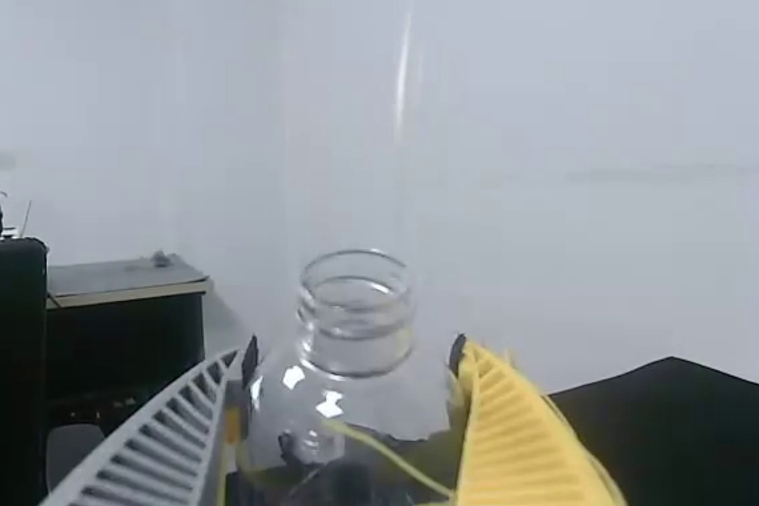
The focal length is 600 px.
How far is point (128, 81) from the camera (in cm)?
140.5
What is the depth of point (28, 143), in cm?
139.0
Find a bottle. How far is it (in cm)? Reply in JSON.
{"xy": [328, 502], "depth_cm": 10.7}
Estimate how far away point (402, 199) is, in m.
0.957
